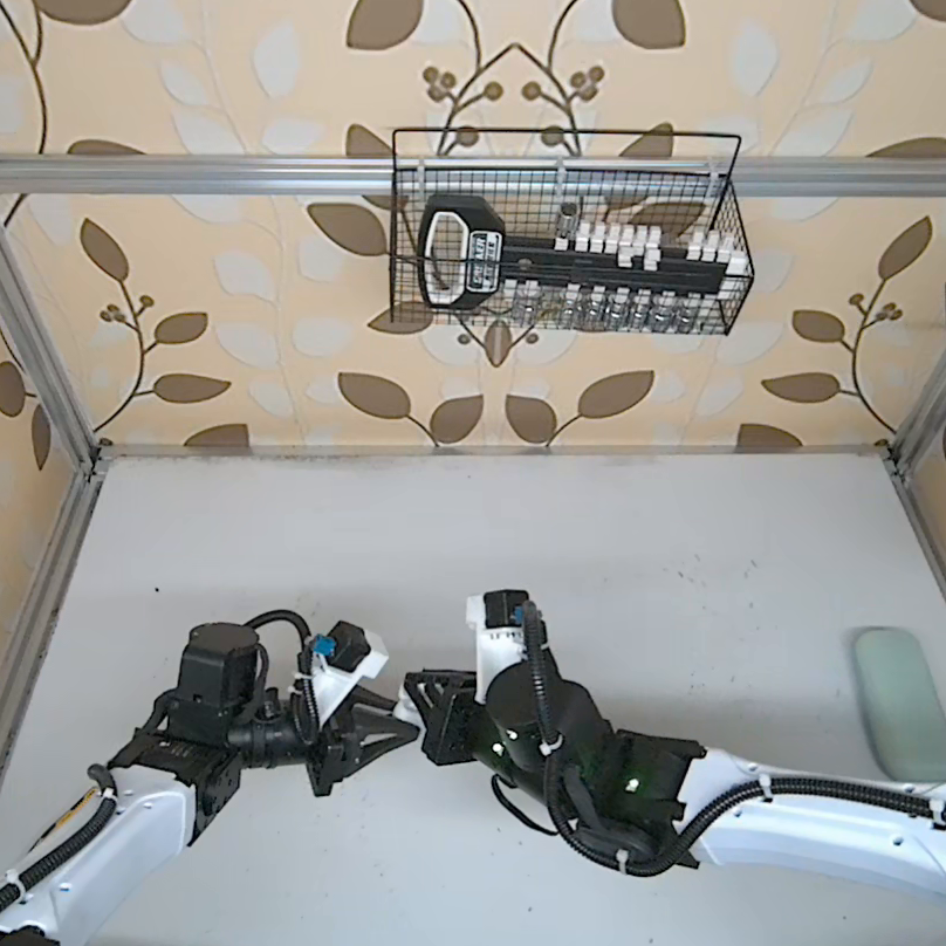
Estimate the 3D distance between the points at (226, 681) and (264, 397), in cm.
60.5
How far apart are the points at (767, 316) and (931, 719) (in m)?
0.51
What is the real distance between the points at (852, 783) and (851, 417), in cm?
84.6
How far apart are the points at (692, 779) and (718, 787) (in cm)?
2.3
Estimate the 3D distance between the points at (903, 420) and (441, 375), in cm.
65.4
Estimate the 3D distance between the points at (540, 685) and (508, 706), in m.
0.05
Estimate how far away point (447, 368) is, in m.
1.15
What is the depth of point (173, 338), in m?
1.12
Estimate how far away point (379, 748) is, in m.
0.78
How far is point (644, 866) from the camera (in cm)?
57.4
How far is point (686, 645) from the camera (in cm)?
103.4
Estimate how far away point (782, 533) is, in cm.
112.8
